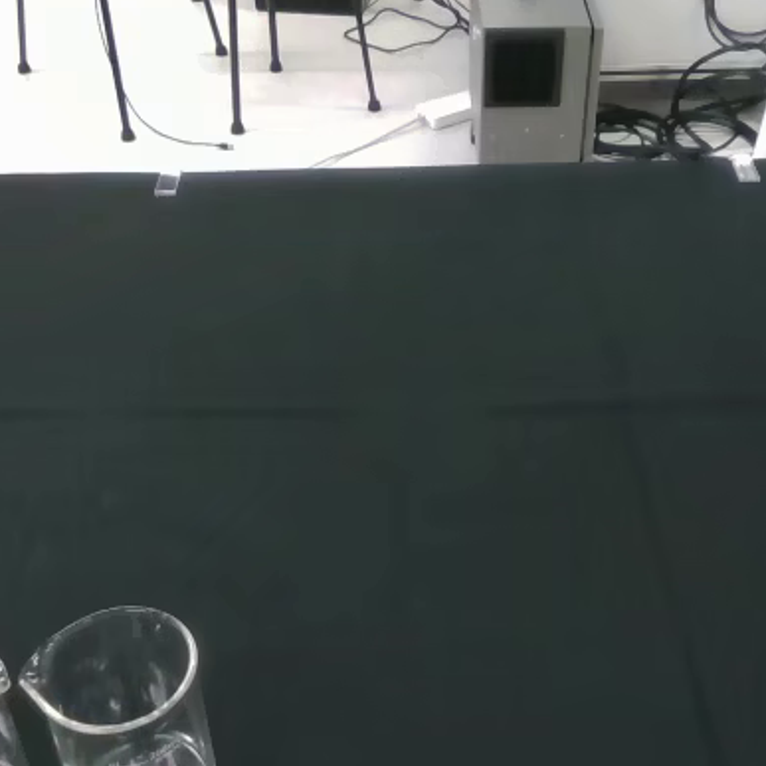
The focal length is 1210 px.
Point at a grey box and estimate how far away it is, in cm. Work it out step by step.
Position in the image: (529, 68)
Edge pixels: (472, 70), (600, 70)
Span in pixels = 600 - 472 = 128 px
Actual span ≈ 23.1 cm
Depth = focal length · actual span / span in pixels = 1210 · 23.1 / 128 = 218.4 cm
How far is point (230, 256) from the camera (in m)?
0.945
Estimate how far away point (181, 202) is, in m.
1.007
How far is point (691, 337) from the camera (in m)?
0.863
